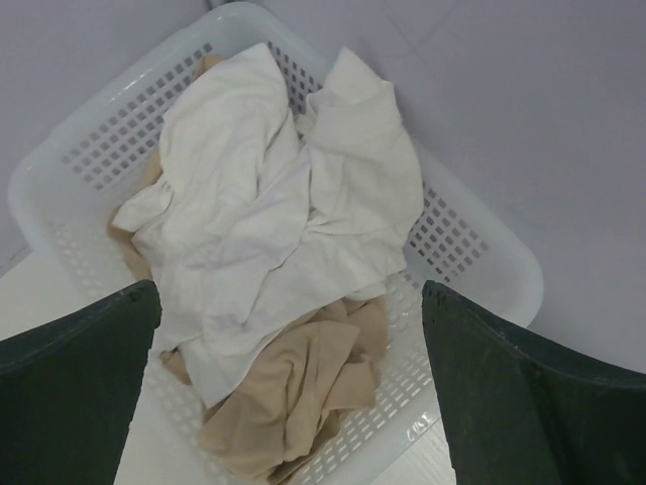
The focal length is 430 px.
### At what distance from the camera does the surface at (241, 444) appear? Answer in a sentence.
From the lens, the surface at (241, 444) is about 281 millimeters away.

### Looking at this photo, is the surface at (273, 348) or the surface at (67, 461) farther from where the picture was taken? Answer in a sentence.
Between the surface at (273, 348) and the surface at (67, 461), the one lying at greater depth is the surface at (273, 348).

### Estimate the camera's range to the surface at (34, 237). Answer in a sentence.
Measured from the camera, the surface at (34, 237) is 320 millimeters away.

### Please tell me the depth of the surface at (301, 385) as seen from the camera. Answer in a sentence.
The surface at (301, 385) appears at a camera distance of 305 millimeters.

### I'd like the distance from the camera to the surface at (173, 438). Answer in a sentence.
In camera coordinates, the surface at (173, 438) has a depth of 278 millimeters.

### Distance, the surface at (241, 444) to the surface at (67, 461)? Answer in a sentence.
A straight line from the surface at (241, 444) to the surface at (67, 461) would be 207 millimeters long.

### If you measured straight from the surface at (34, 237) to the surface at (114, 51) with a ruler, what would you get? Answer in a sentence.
Between the surface at (34, 237) and the surface at (114, 51), the distance is 165 millimeters.

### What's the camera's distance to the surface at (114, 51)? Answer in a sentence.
The surface at (114, 51) lies at roughly 348 millimeters from the camera.

